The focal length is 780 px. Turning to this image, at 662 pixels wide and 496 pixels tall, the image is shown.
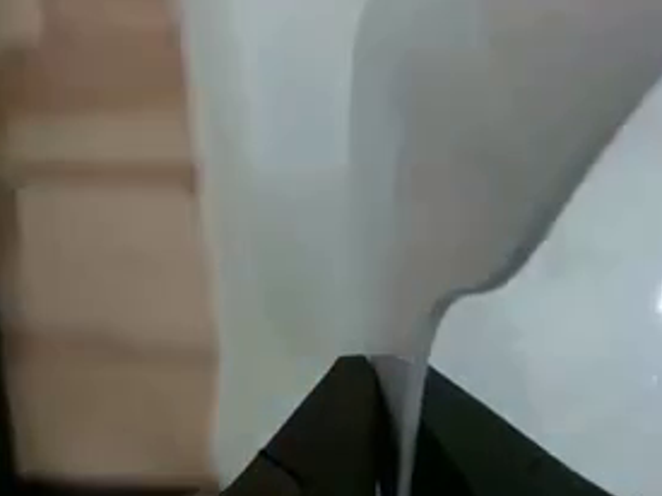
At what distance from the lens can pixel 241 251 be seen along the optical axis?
31.0 cm

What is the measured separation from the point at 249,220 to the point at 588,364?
140mm

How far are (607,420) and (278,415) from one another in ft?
0.492

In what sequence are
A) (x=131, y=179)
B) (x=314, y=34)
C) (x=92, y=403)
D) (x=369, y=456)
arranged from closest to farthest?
1. (x=369, y=456)
2. (x=314, y=34)
3. (x=131, y=179)
4. (x=92, y=403)

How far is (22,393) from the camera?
0.350m

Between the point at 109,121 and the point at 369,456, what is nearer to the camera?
the point at 369,456

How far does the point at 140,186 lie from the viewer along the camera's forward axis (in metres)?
0.311

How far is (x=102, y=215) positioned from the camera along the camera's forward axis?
0.317 metres

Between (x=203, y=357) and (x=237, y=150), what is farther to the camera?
(x=203, y=357)

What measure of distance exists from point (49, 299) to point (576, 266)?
222mm

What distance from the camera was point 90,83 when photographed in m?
0.297

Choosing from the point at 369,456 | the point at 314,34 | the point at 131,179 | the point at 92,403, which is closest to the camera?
the point at 369,456

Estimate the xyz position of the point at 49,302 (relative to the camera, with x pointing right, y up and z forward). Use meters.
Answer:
(-0.122, -0.024, 0.333)

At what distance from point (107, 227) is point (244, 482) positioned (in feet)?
0.870

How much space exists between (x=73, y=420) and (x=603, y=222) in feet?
0.822

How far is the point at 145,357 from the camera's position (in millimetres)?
340

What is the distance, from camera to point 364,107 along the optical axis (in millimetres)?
264

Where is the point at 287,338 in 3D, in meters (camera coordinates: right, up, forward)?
(-0.018, -0.037, 0.321)

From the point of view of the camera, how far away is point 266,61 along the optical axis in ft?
0.923

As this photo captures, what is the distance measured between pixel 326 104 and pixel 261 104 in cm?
2.4

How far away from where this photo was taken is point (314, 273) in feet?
1.006

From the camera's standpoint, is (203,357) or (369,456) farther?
(203,357)

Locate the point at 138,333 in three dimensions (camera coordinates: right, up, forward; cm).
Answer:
(-8.4, -3.7, 33.6)
